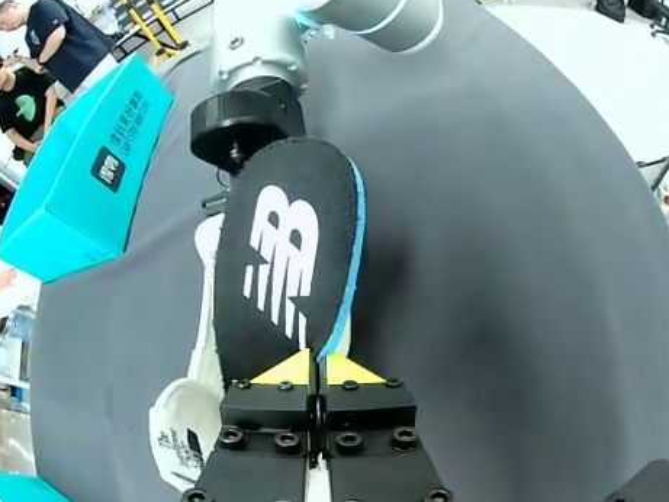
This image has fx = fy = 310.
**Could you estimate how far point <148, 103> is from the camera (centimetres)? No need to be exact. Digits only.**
43

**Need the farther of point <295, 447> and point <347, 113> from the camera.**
point <347, 113>

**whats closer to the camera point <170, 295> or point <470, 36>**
point <170, 295>

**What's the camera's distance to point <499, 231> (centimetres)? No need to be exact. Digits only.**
24

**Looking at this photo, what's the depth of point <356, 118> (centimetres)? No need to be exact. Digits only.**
33

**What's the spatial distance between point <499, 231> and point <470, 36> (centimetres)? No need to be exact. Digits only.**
35

